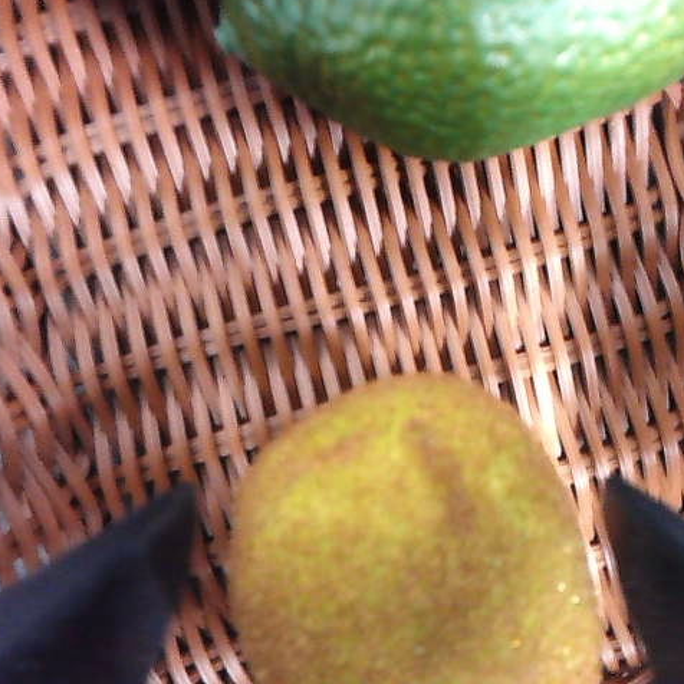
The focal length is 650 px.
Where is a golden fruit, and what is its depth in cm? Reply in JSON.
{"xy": [414, 542], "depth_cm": 9.1}
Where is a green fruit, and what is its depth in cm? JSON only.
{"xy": [484, 59], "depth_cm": 8.8}
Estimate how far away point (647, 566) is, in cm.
9.9
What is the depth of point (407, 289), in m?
0.135
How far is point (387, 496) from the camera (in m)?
0.091
